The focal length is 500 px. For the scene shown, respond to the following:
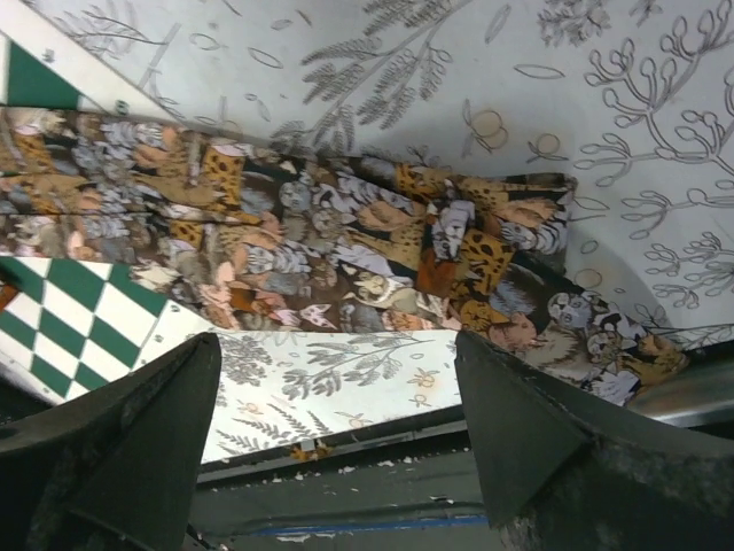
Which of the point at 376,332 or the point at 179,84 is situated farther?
the point at 376,332

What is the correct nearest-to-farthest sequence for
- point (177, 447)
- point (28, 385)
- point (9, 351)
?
point (177, 447), point (9, 351), point (28, 385)

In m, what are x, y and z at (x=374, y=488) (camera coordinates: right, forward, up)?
(0.005, 0.328, -0.141)

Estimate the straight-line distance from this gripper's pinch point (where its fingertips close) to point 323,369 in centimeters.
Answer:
12.5

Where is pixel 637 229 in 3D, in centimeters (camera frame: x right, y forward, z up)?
(9.0, 17.0, 1.6)

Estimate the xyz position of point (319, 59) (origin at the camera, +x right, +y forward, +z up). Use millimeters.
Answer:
(-16, 169, 74)

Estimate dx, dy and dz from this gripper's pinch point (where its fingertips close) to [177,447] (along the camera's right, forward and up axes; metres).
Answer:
(-0.033, -0.041, -0.018)

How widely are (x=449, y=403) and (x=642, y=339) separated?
0.102 m

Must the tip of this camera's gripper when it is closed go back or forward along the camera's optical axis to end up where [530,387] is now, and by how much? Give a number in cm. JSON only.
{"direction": "back", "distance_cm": 5.1}

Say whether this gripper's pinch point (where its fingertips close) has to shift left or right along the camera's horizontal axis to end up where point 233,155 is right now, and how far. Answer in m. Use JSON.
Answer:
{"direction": "left", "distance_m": 0.043}

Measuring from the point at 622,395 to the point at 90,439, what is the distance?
0.178 m

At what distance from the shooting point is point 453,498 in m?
0.304

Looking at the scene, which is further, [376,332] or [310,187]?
[376,332]

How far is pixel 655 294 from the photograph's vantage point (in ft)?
0.599

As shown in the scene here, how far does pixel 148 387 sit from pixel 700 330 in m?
0.187

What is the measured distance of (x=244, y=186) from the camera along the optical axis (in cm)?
19.3

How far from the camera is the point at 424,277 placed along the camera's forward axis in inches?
7.18

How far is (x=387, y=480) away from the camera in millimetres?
316

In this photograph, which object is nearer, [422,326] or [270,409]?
[422,326]

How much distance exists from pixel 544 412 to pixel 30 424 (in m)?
0.087

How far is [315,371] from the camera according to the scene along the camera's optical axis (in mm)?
272

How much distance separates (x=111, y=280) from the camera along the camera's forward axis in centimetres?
28.2

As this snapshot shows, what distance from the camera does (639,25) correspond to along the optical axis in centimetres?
13.7

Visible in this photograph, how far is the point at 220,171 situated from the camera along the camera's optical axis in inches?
7.64

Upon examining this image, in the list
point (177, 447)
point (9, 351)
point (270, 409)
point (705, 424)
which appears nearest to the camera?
point (177, 447)

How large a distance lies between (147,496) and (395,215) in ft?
0.391

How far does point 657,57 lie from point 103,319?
1.030 feet
